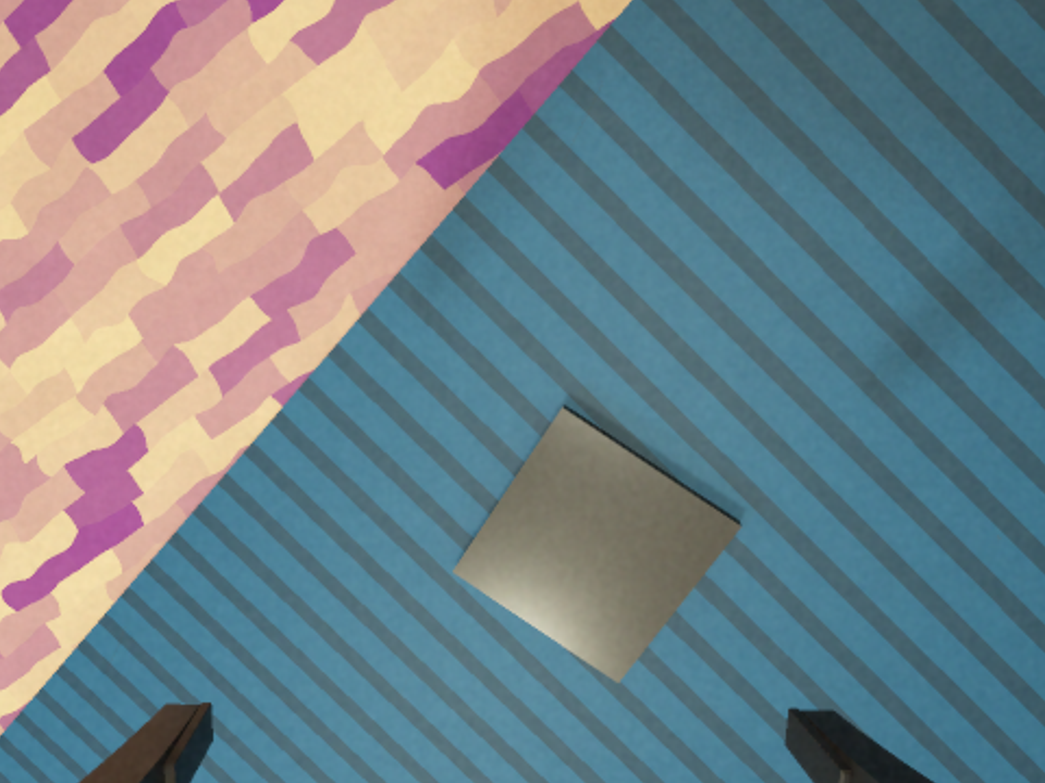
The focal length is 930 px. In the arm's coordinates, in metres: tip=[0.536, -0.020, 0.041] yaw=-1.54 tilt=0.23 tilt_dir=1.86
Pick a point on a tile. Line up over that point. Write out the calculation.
Tile: at (595, 544)
Where the gripper would land: (558, 560)
Gap right in the picture ≈ 0.010 m
Gap up in the picture ≈ 0.005 m
Picture right, in the arm's axes = (cos(yaw), sin(yaw)) = (cos(-1.54), sin(-1.54)) = (0.031, -1.000)
Picture up, in the arm's axes = (-sin(yaw), cos(yaw)) = (1.000, 0.031)
Move = gap right * picture right + gap up * picture up = 0.010 * (0.031, -1.000) + 0.005 * (1.000, 0.031) = (0.005, -0.010) m
Goal = tip + move = (0.536, -0.020) + (0.005, -0.010) = (0.541, -0.030) m
Length of the move = sqrt(0.005^2 + (-0.010)^2) = 0.011 m
Lined up already (within 0.02 m)? 0.011 < 0.02, so yes
